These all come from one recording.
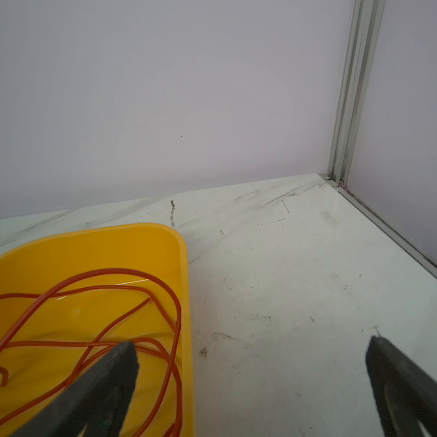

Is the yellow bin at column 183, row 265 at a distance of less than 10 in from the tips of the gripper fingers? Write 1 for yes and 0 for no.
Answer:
1
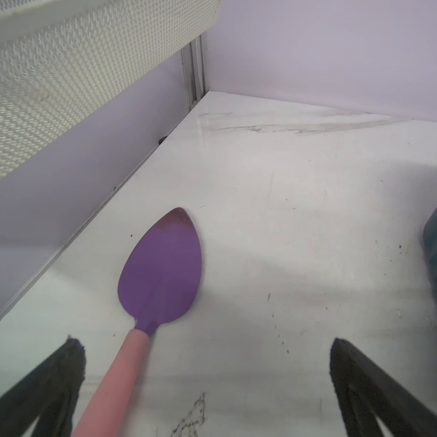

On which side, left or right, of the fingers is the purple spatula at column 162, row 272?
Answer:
Left.
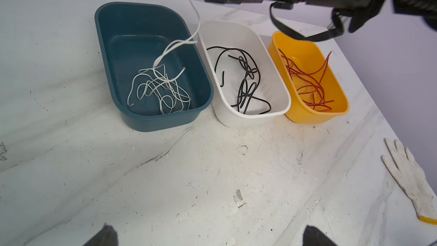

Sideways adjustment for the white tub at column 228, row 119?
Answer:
1.3 in to the right.
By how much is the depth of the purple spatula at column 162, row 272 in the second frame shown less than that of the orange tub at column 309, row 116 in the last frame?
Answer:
8.4 in.
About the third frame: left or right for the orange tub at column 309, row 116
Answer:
Right.
